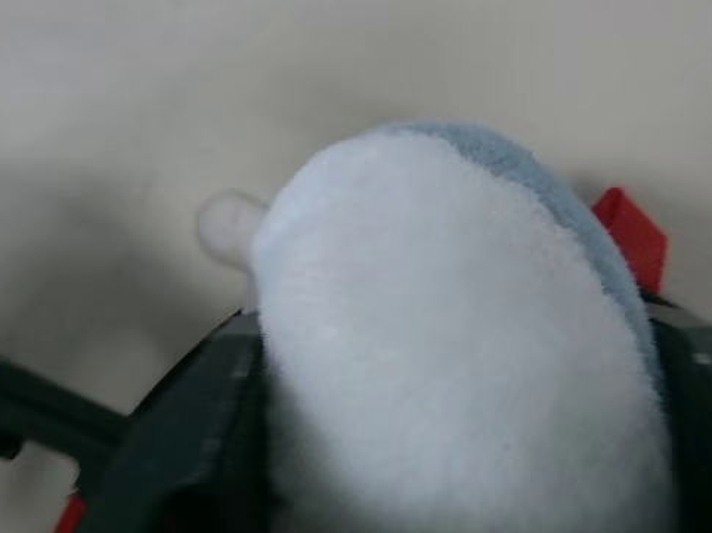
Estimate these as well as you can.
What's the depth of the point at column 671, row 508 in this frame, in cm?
6.8 cm

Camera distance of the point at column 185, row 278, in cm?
17.7 cm

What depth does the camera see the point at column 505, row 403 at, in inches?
2.6 in

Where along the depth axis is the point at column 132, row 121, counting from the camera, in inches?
8.4 in

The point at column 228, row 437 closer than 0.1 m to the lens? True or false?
true

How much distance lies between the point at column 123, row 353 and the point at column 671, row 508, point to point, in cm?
14.8 cm

